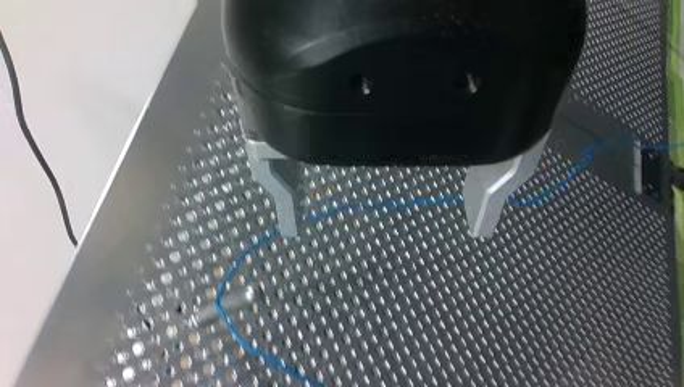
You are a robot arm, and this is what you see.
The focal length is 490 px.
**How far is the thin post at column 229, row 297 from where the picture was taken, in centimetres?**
about 44.7 centimetres

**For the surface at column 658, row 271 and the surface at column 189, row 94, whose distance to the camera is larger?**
the surface at column 658, row 271

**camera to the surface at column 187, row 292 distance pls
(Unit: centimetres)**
about 43.3 centimetres

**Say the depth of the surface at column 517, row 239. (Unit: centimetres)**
about 63.6 centimetres

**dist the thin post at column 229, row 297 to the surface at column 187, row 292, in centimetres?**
about 3.7 centimetres

